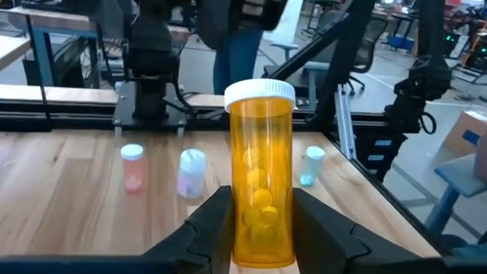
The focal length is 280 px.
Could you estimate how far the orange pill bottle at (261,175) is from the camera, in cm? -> The distance from the camera to the orange pill bottle at (261,175) is 9 cm.
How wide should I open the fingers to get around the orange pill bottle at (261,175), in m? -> A gripper closing on the orange pill bottle at (261,175) needs an opening of about 0.02 m.
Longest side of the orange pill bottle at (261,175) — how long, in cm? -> The longest visible dimension of the orange pill bottle at (261,175) is 6 cm.
